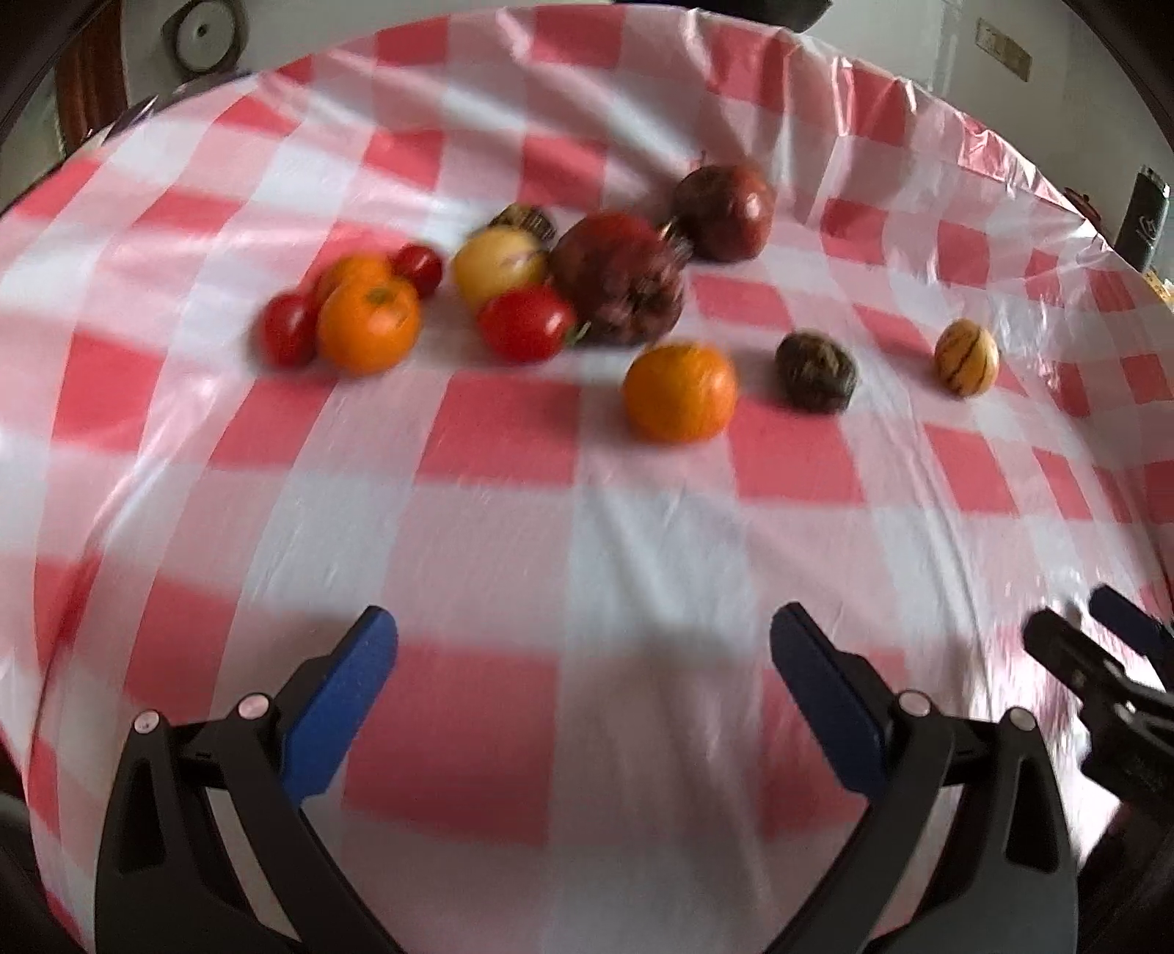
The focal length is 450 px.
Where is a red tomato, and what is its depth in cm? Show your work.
Location: (523, 323)
Edge pixels: (488, 345), (569, 304)
Apparent size = √((569 - 488)² + (345 - 304)²) = 91 px
Real size ≈ 3.7 cm
Distance = focal length × real size / apparent size = 450 × 3.7 / 91 = 18.3 cm
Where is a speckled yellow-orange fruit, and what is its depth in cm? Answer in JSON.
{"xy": [955, 352], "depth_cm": 18.6}
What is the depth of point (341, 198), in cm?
19.7
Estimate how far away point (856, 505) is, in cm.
15.0
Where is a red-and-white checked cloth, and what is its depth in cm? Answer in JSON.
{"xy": [585, 759], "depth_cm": 10.1}
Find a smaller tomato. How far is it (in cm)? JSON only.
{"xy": [287, 326], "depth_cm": 16.9}
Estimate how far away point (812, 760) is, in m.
0.098
